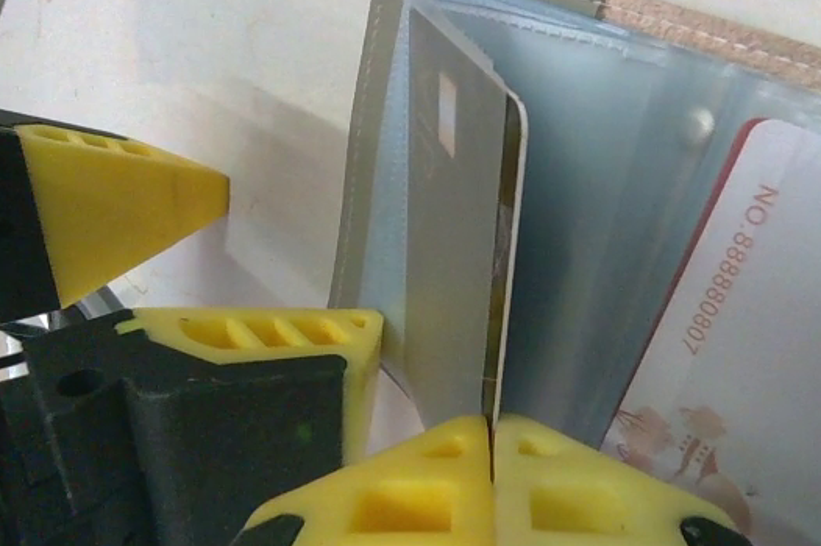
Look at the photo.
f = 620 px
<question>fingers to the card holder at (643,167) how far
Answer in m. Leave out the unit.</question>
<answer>0.050</answer>
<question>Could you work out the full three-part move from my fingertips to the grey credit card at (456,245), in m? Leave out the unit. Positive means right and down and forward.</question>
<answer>-0.007, -0.019, 0.030</answer>
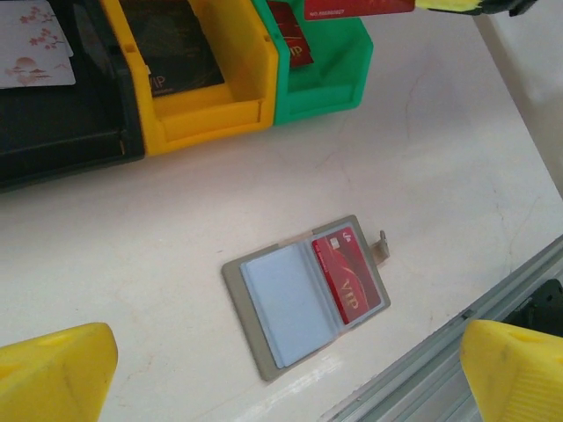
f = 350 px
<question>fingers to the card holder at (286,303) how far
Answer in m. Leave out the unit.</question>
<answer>0.219</answer>
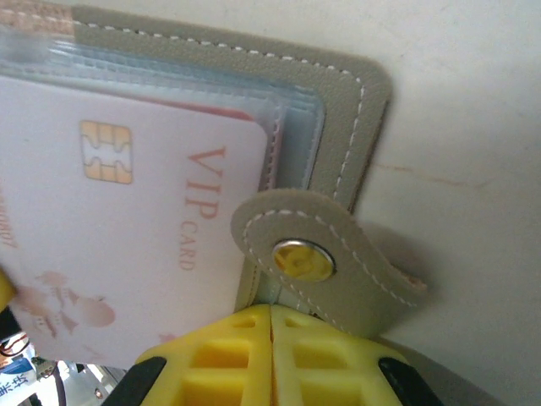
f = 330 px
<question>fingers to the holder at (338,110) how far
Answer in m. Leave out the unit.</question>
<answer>0.062</answer>
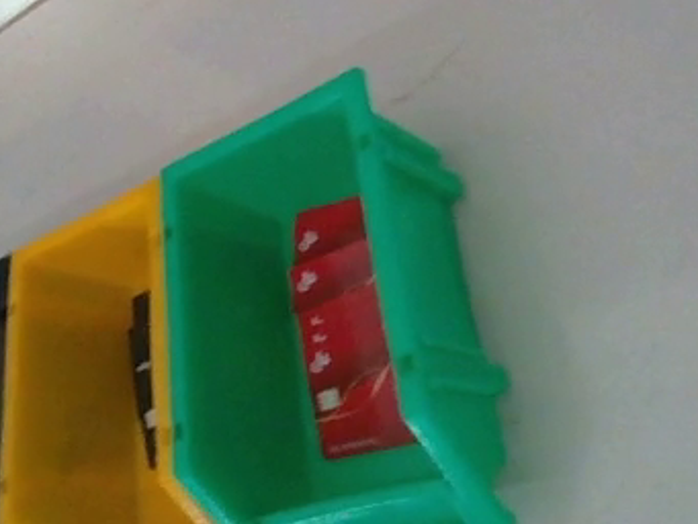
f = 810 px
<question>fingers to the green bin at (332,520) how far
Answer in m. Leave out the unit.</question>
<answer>0.246</answer>
